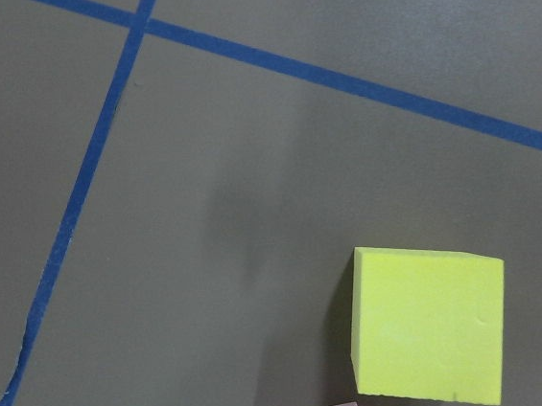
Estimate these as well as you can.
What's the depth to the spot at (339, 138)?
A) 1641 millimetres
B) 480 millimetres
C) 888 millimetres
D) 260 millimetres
D
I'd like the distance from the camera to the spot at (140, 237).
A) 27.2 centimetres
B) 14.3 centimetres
A
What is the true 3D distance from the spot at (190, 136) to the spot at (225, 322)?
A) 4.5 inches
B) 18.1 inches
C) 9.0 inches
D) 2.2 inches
A
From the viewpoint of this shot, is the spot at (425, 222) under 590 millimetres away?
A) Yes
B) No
A
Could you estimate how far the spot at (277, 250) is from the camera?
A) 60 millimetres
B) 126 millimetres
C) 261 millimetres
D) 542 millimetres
C
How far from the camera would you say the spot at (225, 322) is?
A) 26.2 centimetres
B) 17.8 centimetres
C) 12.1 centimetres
A
